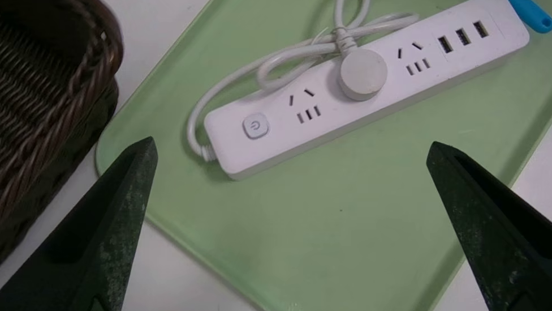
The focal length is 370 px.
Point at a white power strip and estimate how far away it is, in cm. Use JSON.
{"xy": [268, 126], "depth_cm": 25.2}
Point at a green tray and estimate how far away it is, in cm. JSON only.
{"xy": [323, 234], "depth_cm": 26.8}
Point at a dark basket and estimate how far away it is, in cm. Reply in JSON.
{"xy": [14, 50], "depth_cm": 29.5}
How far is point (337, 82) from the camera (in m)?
0.255
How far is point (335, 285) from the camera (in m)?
0.260
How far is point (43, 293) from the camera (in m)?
0.066
